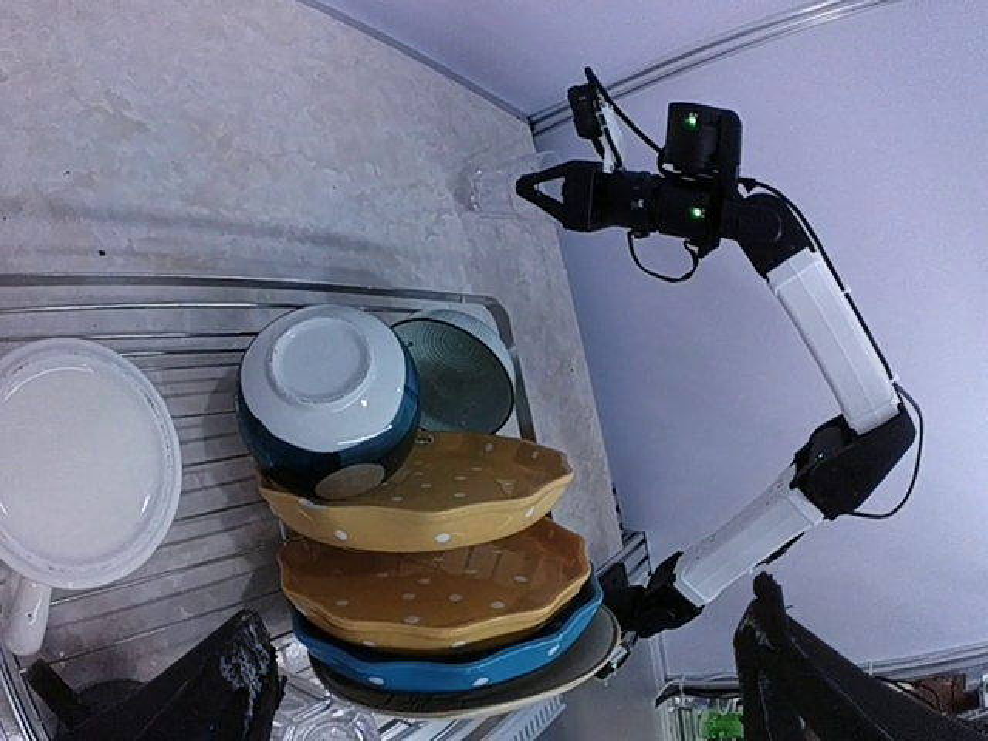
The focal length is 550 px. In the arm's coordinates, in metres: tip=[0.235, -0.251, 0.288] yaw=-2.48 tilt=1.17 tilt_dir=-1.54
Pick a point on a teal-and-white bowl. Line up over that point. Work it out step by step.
Teal-and-white bowl: at (328, 402)
Where the gripper would land: (110, 574)
Offset right in the image ~ 0.066 m
Offset up in the image ~ 0.098 m
Image right, in the arm's axes = (cos(yaw), sin(yaw)) = (cos(-2.48), sin(-2.48)) = (-0.789, -0.614)
Image up, in the arm's axes = (-sin(yaw), cos(yaw)) = (0.614, -0.789)
Move = offset right * image right + offset up * image up = 0.066 * (-0.789, -0.614) + 0.098 * (0.614, -0.789) = (0.008, -0.118) m
Target = tip + move = (0.235, -0.251) + (0.008, -0.118) = (0.243, -0.369) m
Distance to move = sqrt(0.008**2 + (-0.118)**2) = 0.118 m
Lined up before moving (within 0.02 m)? 0.118 >= 0.02, so no
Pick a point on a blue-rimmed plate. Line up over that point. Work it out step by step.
Blue-rimmed plate: at (463, 664)
Where the gripper would land: (110, 574)
Offset right in the image ~ 0.117 m
Offset up in the image ~ -0.029 m
Image right, in the arm's axes = (cos(yaw), sin(yaw)) = (cos(-2.48), sin(-2.48)) = (-0.789, -0.614)
Image up, in the arm's axes = (-sin(yaw), cos(yaw)) = (0.614, -0.789)
Move = offset right * image right + offset up * image up = 0.117 * (-0.789, -0.614) + (-0.029) * (0.614, -0.789) = (-0.110, -0.049) m
Target = tip + move = (0.235, -0.251) + (-0.110, -0.049) = (0.125, -0.300) m
Distance to move = sqrt((-0.110)**2 + (-0.049)**2) = 0.120 m
Lined up before moving (within 0.02 m)? 0.120 >= 0.02, so no
